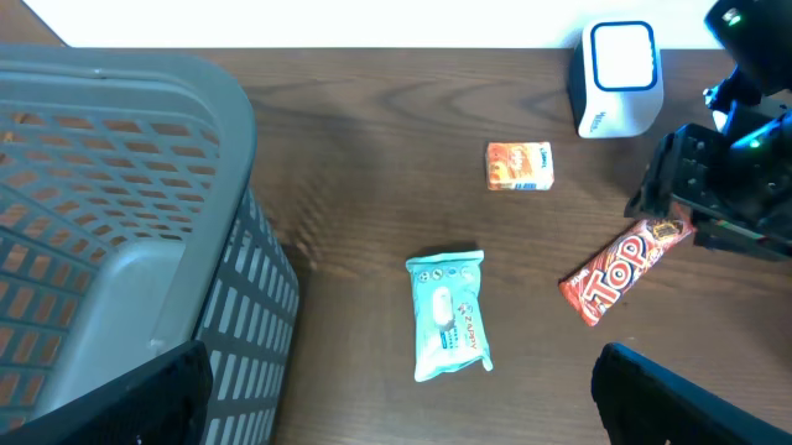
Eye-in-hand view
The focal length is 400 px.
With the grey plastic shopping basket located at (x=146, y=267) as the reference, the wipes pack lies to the right in the picture.
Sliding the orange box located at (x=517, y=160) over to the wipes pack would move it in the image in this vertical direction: down.
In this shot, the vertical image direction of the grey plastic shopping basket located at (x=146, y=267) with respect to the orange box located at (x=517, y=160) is down.
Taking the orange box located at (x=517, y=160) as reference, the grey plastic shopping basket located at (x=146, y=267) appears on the left side in the photo.
